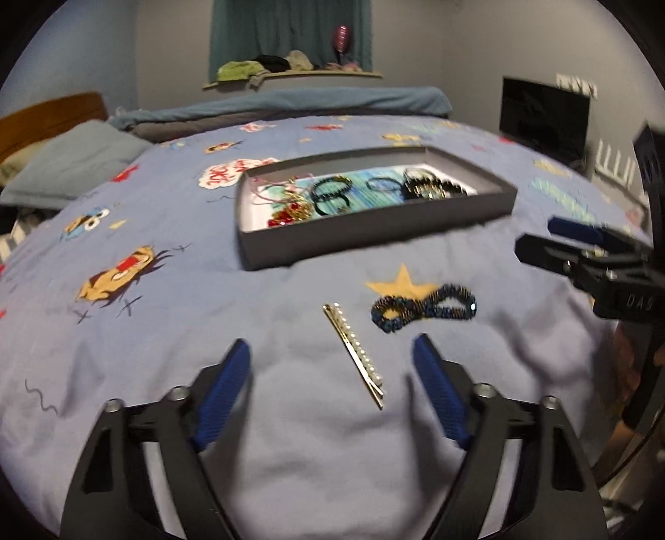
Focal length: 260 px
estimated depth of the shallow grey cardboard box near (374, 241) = 0.204m
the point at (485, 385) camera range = 0.068m
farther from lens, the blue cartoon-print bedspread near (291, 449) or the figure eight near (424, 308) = the figure eight
